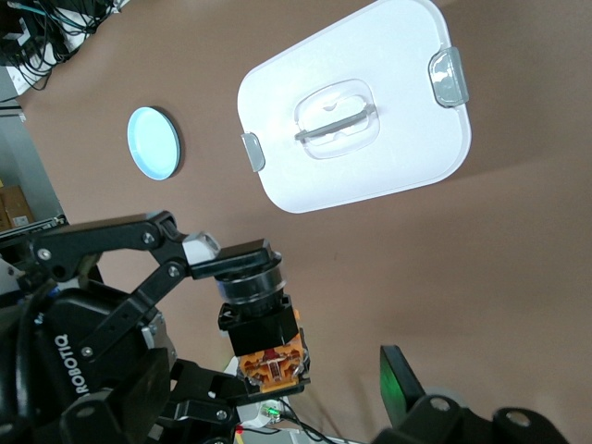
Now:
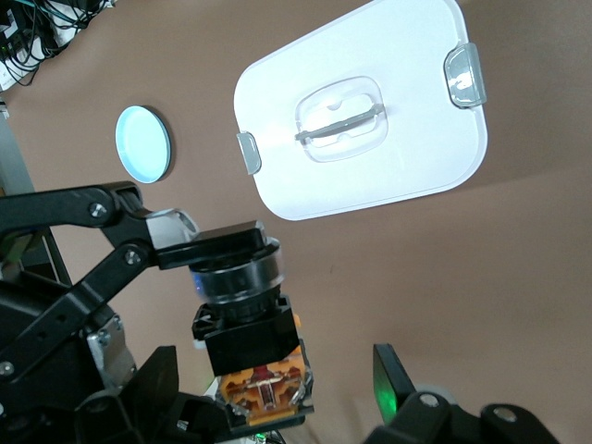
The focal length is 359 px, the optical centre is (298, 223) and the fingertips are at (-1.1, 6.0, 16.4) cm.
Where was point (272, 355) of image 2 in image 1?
[278, 341]
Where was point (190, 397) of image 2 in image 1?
[216, 373]
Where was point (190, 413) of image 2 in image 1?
[217, 385]
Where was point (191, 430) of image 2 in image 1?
[219, 397]
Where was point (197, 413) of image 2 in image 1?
[222, 384]
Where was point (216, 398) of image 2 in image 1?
[237, 373]
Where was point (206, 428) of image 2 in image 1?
[230, 396]
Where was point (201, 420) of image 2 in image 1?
[226, 390]
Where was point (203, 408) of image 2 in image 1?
[226, 381]
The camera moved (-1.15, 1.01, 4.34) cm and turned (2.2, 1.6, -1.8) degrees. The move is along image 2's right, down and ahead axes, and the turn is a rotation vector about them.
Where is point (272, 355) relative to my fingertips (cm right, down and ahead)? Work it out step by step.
Match in image 1: (278, 341)
Lens distortion: small
With the camera's turn undone = (278, 341) rotated by (-2.2, -1.6, 1.8) degrees = (264, 356)
Shift in x = 264 - 272 = -8 px, too small to triangulate
Estimated depth ~ 13.0 cm
Right of the camera = (x - centre x) * depth / focal length = (272 - 298) * 13.0 / 359 = -0.9 cm
Down from the camera = (y - centre y) * depth / focal length = (355 - 223) * 13.0 / 359 = 4.8 cm
Offset = (right, down, depth) - fingertips = (-0.9, 4.8, 13.0) - (-1.1, 6.0, 16.4) = (0.2, -1.2, -3.4) cm
Between the fingers? maybe
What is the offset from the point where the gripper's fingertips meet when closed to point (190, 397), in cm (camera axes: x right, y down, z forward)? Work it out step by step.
Match in image 1: (216, 373)
Lens distortion: small
With the camera's turn undone = (216, 373) rotated by (-2.2, -1.6, 1.8) degrees = (199, 388)
Shift in x = 199 - 190 = 9 px, too small to triangulate
Estimated depth ~ 16.4 cm
Right of the camera = (x - centre x) * depth / focal length = (190 - 298) * 16.4 / 359 = -4.9 cm
Down from the camera = (y - centre y) * depth / focal length = (397 - 223) * 16.4 / 359 = 7.9 cm
Offset = (right, down, depth) - fingertips = (-4.9, 7.9, 16.4) - (-1.1, 6.0, 16.4) = (-3.8, 1.9, 0.0) cm
Between the fingers? no
